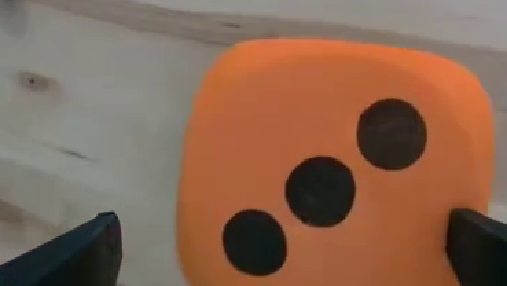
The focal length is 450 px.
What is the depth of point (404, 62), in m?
0.110
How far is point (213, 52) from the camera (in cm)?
19.7
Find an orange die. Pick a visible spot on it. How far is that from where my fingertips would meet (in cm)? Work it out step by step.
Where the fingertips would meet: at (299, 237), depth ~ 10.9 cm
Orange die: at (333, 208), depth ~ 11.3 cm
Forward = object depth - fingertip depth = 11.3 - 10.9 = 0.4 cm
Right of the fingertips ~ 0.9 cm
Down from the fingertips ~ -0.7 cm
Distance = sqrt(forward**2 + right**2 + down**2) = sqrt(0.4**2 + 0.9**2 + (-0.7)**2) = 1.2 cm
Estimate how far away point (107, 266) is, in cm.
9.7
